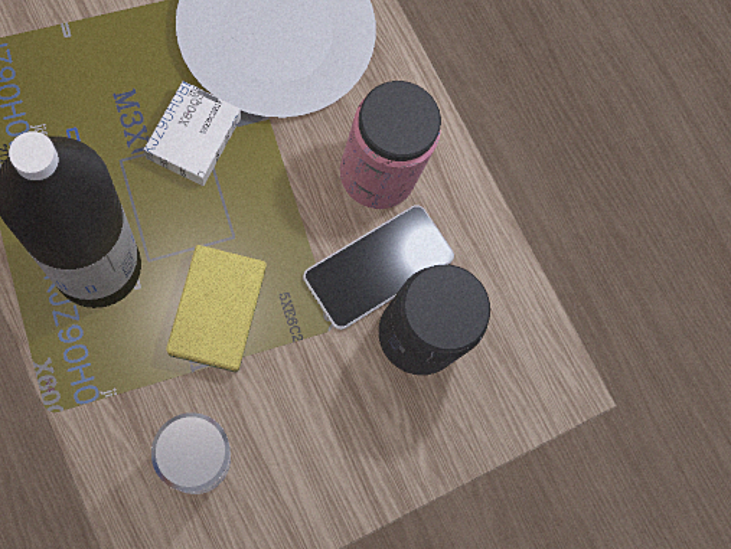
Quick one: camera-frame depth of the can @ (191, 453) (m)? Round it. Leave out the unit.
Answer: 0.79
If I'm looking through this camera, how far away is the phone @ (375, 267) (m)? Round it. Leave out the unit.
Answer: 0.97
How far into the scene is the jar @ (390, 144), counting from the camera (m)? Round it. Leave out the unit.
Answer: 0.85
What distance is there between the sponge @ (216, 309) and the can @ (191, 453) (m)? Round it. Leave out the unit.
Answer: 0.17
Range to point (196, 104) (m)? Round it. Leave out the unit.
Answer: 0.97
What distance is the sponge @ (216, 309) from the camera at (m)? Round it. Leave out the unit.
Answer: 0.92
